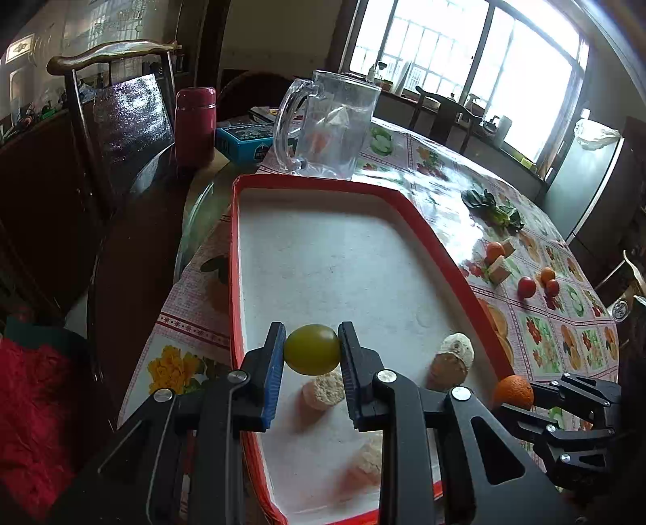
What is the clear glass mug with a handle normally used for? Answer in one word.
Drinking

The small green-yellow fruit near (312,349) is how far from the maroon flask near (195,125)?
approximately 362mm

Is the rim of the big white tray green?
No, it's red.

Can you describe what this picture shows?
A black gripper holds a small green-yellow fruit over a white tray with a red rim, on a table with a fruit-patterned cloth, a glass mug and other small items, in a room with a bright window.

